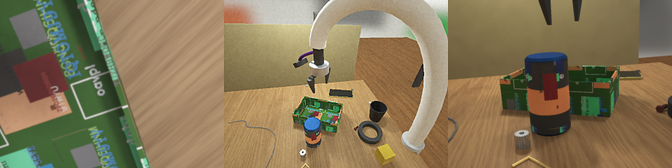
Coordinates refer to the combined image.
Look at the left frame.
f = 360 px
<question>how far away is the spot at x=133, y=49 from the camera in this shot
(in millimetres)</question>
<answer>It's about 260 millimetres away.</answer>
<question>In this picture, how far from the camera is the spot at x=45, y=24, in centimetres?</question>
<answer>That's 24.5 centimetres.</answer>
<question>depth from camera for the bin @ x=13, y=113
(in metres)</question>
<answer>Maybe 0.268 metres.</answer>
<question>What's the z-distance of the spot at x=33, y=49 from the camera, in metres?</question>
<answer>It's 0.250 metres away.</answer>
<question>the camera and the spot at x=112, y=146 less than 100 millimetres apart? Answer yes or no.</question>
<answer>no</answer>
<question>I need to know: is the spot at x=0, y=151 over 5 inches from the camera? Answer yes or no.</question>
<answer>yes</answer>
